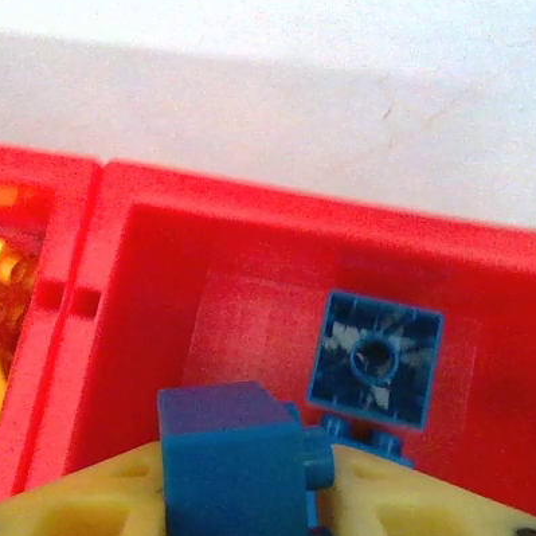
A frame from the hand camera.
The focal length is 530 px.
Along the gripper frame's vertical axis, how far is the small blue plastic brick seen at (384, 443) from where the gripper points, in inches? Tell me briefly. The gripper should go 1.4 in down.
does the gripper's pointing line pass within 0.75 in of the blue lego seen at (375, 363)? Nope.
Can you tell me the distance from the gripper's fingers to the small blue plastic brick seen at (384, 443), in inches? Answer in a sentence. The gap from the gripper tips to the small blue plastic brick seen at (384, 443) is around 2.7 in.
